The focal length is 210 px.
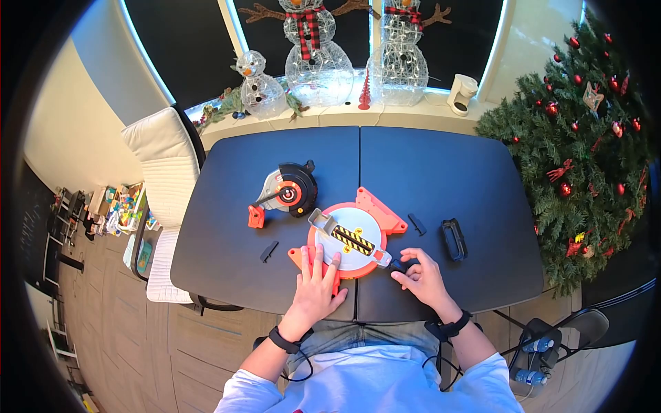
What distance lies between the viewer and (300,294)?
1.296 feet

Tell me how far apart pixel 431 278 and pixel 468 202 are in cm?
27.3

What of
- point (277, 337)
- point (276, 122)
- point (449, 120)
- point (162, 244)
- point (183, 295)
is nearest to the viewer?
point (277, 337)

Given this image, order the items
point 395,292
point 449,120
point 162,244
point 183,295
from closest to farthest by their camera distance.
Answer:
1. point 395,292
2. point 183,295
3. point 162,244
4. point 449,120

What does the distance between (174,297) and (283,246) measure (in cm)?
71.8

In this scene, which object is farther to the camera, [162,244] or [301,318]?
[162,244]

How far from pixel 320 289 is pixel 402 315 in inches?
7.75

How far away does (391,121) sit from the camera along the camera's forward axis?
1188mm

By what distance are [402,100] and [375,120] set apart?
237 millimetres

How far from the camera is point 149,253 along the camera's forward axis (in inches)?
40.04

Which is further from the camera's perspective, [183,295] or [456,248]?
[183,295]

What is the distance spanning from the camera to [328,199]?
0.557 meters

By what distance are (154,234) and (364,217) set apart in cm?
160.9

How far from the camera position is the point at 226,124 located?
124.7 centimetres

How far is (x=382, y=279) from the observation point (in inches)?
18.17

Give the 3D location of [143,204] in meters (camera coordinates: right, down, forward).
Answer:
(-1.446, -0.049, 1.043)

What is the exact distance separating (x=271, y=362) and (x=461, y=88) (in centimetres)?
157.8

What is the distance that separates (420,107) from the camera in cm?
120.2

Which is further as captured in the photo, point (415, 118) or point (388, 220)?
point (415, 118)

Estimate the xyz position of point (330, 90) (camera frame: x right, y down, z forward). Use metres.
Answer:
(-0.060, -0.728, 1.139)

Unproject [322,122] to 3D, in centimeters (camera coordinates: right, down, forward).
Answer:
(-11.1, -54.9, 123.4)

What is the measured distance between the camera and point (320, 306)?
0.382 m

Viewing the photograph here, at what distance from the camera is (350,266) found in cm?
44.3
